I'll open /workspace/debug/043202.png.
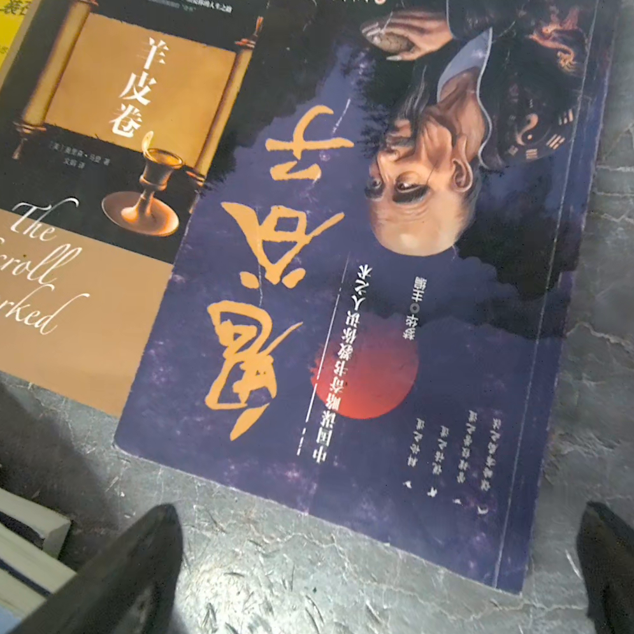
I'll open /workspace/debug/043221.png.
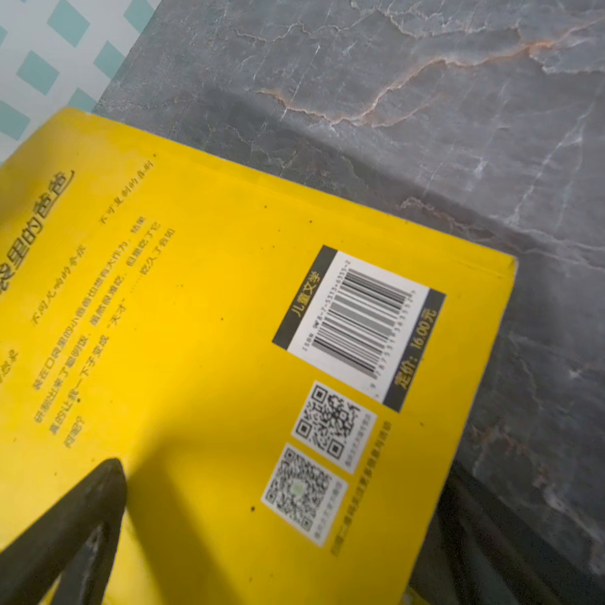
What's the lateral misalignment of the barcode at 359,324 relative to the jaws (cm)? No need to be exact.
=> right: 2 cm
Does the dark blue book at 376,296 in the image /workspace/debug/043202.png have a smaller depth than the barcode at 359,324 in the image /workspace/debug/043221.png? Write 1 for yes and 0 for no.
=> 0
